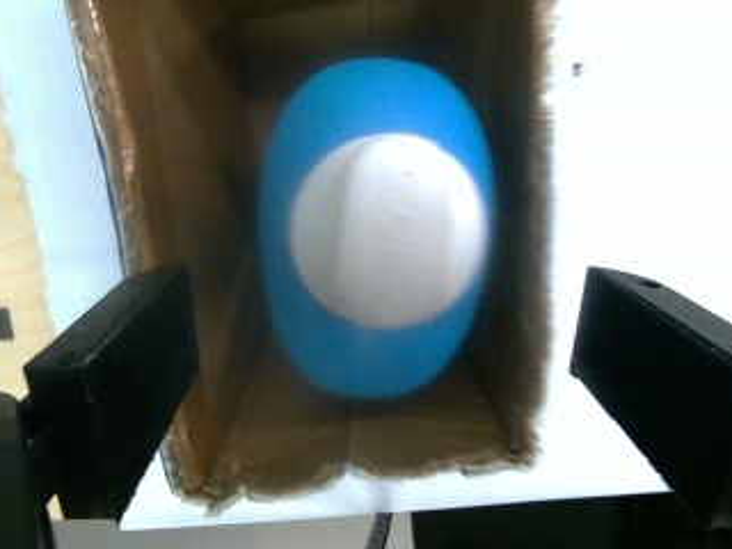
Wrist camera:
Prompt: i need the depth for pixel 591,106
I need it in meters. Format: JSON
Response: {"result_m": 0.264}

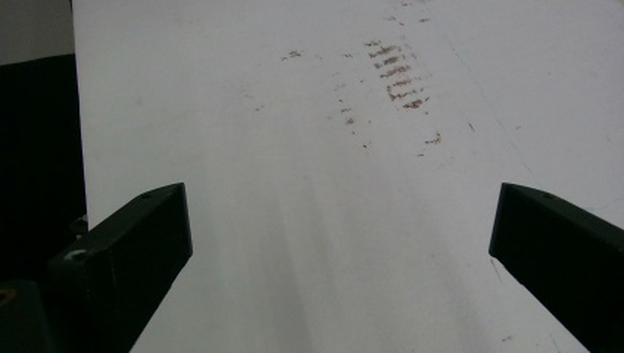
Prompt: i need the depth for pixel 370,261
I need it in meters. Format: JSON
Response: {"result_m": 0.202}

